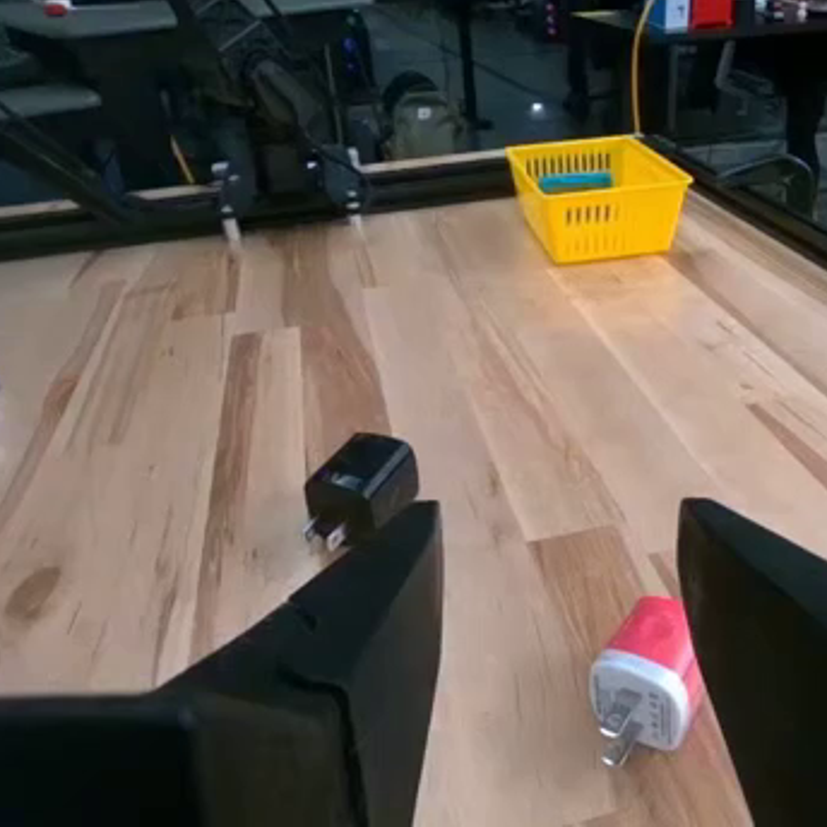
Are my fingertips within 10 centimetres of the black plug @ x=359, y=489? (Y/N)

N

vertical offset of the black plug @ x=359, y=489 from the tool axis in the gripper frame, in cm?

down by 8.7 centimetres

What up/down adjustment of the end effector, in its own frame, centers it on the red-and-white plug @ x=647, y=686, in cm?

down by 9.9 centimetres

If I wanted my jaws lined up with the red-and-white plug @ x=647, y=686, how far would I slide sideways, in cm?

right by 3.2 centimetres

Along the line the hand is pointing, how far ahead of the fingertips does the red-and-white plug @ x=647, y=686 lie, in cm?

8.2 centimetres

